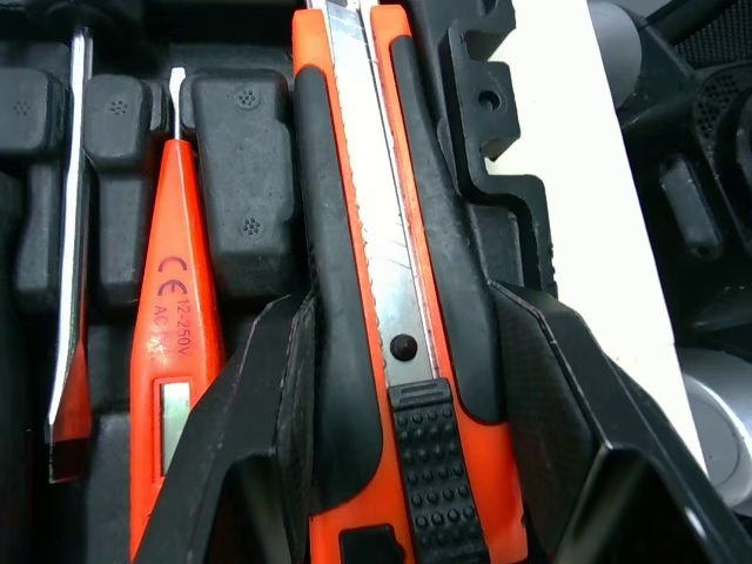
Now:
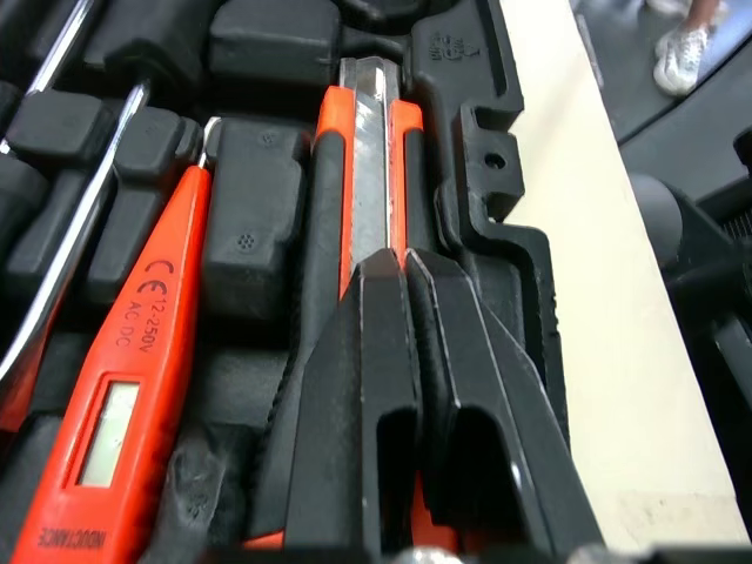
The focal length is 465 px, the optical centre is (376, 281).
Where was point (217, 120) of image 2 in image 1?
[182, 75]
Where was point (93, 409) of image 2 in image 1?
[154, 412]
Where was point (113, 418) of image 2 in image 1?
[173, 417]
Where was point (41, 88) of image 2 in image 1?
out of view
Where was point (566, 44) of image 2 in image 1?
out of view
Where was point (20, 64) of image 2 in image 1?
out of view
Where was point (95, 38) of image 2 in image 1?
out of view
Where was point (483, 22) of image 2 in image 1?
out of view
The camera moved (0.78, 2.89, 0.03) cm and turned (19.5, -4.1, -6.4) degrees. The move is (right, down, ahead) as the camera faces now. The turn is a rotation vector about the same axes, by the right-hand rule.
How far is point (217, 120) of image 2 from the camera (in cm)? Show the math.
In image 1: (182, 75)
Lens distortion: small
With the camera's turn undone = (182, 75) rotated by (-19.5, 4.1, 6.4) degrees = (248, 232)
Parallax in y = 232 − 120 = 112 px
Pixels from centre = 232 − 281 = -49 px
Depth = (focal length × move down − pixels from centre × move ahead) ÷ parallax = (465 × 2.89 − (-49) × 0.03) ÷ 112 = (1343.85 − (-1.47)) ÷ 112 = 1345.32 ÷ 112 = 12.0 cm
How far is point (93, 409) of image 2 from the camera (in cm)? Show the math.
In image 1: (154, 412)
Lens distortion: small
With the camera's turn undone = (154, 412) rotated by (-19.5, 4.1, 6.4) degrees = (138, 571)
Parallax in y = 571 − 409 = 162 px
Pixels from centre = 571 − 281 = 290 px
Depth = (focal length × move down − pixels from centre × move ahead) ÷ parallax = (465 × 2.89 − 290 × 0.03) ÷ 162 = (1343.85 − 8.7) ÷ 162 = 1335.15 ÷ 162 = 8.2 cm
